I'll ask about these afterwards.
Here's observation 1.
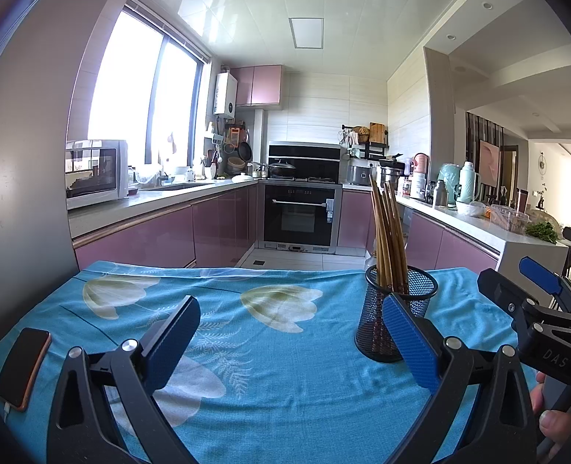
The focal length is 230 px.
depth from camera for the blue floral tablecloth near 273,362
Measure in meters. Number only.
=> 0.23
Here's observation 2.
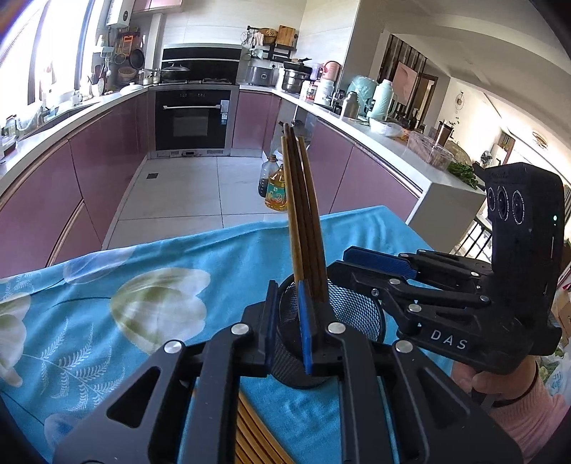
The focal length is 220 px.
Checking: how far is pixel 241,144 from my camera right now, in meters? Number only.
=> 2.23
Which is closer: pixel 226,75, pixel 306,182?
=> pixel 306,182
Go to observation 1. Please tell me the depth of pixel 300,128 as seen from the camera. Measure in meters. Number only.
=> 2.80
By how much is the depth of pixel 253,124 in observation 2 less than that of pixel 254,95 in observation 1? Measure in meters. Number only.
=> 0.38
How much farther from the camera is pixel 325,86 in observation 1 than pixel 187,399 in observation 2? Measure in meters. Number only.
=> 2.53
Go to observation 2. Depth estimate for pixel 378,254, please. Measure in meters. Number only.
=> 0.16
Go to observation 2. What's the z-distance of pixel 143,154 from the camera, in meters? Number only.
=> 1.80
